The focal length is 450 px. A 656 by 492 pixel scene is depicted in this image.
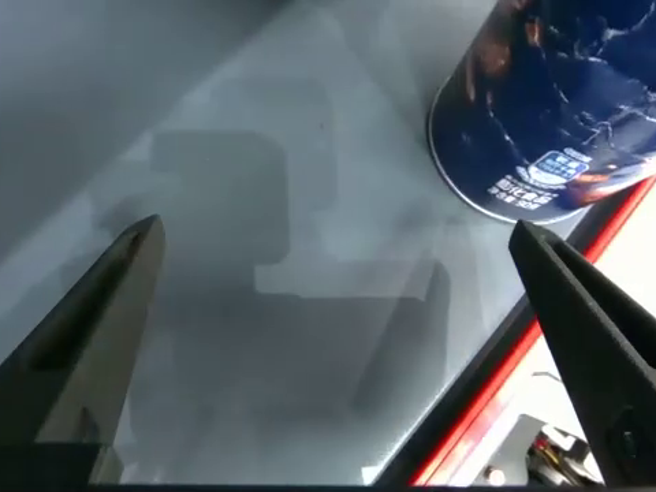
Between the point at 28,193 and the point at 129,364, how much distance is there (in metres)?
0.098

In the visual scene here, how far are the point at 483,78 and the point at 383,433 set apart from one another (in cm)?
11.0

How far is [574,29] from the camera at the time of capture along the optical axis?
93 millimetres

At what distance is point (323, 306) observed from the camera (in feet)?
0.495

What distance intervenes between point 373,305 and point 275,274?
35 millimetres

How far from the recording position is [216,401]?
0.141m

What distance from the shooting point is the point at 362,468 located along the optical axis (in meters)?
0.138

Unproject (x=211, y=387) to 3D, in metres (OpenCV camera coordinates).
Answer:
(-0.038, 0.046, 0.142)

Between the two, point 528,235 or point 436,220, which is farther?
point 436,220

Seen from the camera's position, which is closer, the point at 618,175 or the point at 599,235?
the point at 618,175

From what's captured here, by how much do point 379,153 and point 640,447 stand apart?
0.117m

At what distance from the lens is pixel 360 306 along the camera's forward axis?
0.496 ft

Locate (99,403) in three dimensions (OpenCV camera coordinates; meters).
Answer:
(-0.044, 0.030, 0.082)

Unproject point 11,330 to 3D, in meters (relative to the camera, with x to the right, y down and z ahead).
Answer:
(-0.106, 0.028, 0.144)

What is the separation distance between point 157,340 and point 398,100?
0.405ft

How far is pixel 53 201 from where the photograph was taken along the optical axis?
15.6 centimetres

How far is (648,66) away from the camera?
0.087m

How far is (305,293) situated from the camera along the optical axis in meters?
0.152

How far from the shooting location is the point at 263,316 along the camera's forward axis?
5.87 inches

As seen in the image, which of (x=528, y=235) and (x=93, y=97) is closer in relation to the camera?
(x=528, y=235)

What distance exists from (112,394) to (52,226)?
0.092 m
